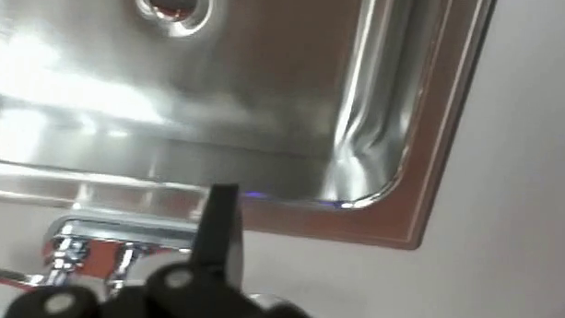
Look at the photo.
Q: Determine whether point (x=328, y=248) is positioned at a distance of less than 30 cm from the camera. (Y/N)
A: N
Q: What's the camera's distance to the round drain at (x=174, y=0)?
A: 57.6 cm
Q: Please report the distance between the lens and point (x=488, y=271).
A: 58.9 cm
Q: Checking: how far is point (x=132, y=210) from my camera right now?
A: 57.1 cm
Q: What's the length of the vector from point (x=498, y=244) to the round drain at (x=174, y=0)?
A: 34.7 cm
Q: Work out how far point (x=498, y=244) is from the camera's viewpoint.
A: 57.4 cm
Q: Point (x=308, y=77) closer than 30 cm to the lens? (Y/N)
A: N
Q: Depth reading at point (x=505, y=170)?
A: 53.4 cm
